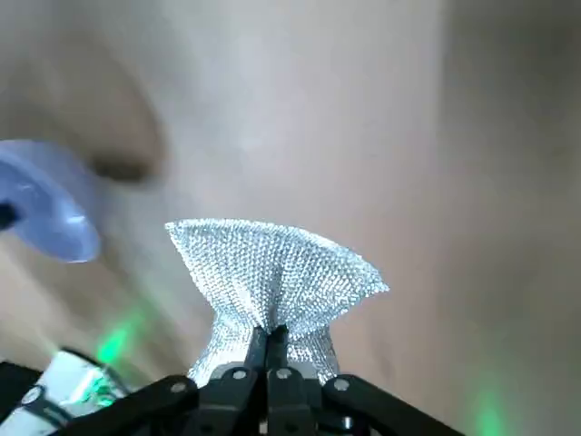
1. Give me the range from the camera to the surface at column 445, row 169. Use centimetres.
27.1 centimetres.
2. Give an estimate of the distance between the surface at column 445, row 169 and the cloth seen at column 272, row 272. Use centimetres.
18.9 centimetres.
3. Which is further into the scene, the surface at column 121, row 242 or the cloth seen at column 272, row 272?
The surface at column 121, row 242.
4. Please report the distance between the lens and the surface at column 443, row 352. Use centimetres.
42.8 centimetres.
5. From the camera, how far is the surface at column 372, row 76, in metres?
0.243 metres.
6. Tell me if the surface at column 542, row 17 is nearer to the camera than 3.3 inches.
No.
